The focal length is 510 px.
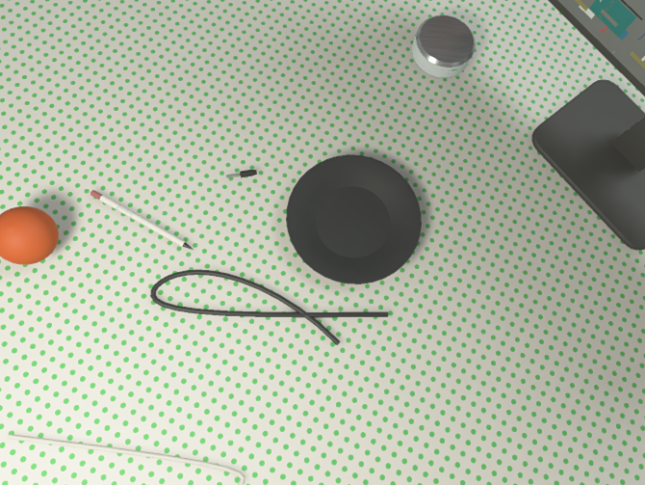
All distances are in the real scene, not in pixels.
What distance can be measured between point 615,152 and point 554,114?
0.099m

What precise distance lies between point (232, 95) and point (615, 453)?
0.660 meters

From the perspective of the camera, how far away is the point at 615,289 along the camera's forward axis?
2.151 ft

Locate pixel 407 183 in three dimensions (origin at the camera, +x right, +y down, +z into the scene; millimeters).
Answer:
(110, -76, 658)

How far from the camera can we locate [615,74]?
74.7 centimetres

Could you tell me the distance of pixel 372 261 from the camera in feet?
2.099

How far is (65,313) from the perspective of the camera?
0.613 metres

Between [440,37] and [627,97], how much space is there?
28.9cm

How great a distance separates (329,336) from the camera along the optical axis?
24.22 inches

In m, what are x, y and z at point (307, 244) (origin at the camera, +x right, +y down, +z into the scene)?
(-0.018, 0.002, 0.637)

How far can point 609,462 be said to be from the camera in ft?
1.960

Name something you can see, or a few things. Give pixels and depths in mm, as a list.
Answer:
- pen (140, 219): 640 mm
- can (443, 46): 701 mm
- ball (24, 235): 572 mm

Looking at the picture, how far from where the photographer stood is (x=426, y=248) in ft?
2.157

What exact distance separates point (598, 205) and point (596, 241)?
0.048 meters

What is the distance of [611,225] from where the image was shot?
0.671 metres
